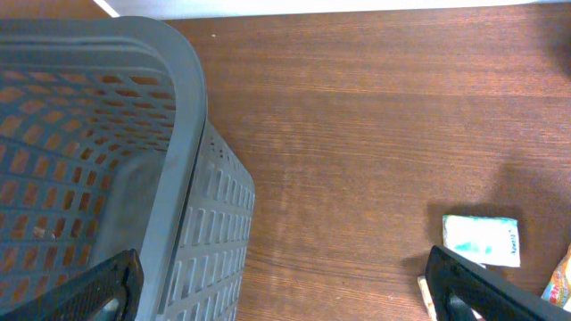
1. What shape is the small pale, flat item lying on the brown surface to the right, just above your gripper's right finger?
Roughly rectangular
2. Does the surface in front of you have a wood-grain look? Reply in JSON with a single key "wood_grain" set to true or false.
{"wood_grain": true}
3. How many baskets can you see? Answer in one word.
One
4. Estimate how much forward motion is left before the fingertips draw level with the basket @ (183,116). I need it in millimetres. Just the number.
82
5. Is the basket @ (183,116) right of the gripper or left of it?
left
